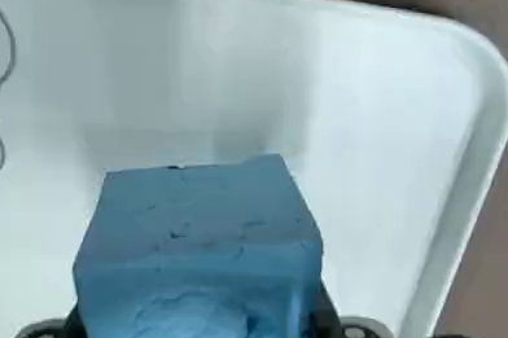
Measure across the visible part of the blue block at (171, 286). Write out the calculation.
Physical size ≈ 6.3 cm
Edge pixels: (75, 286), (319, 286)
Size in pixels = 319 - 75 = 244 px
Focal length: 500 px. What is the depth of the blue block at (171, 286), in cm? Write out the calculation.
Distance from the camera = focal length · physical size / size in pixels = 500 · 6.3 / 244 = 12.9 cm
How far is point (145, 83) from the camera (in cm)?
18.8
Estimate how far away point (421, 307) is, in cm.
20.7
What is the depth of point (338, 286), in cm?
21.0
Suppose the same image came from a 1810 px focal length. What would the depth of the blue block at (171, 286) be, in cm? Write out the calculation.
Distance from the camera = focal length · physical size / size in pixels = 1810 · 6.3 / 244 = 46.7 cm
